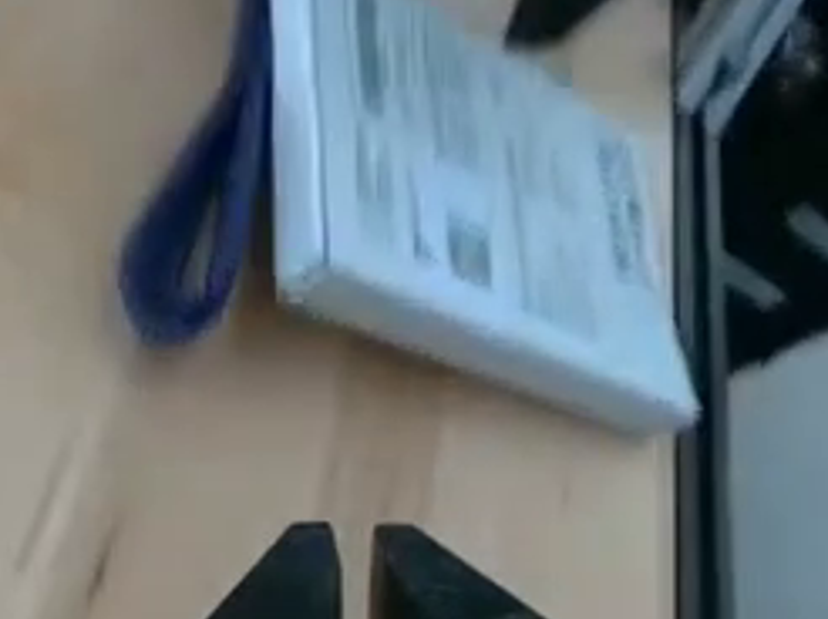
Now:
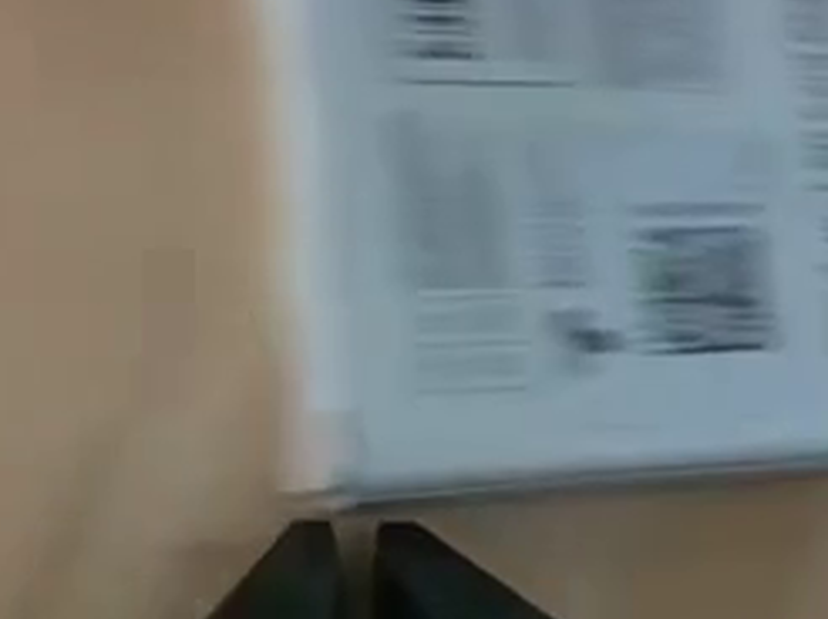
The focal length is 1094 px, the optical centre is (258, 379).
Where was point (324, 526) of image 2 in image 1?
on the gripper
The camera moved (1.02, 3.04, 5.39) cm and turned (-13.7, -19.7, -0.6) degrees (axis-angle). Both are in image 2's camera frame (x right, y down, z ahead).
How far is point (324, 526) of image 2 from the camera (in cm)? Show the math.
In image 1: it moves with the camera, so can't triangulate
Estimated depth ≈ 10.5 cm
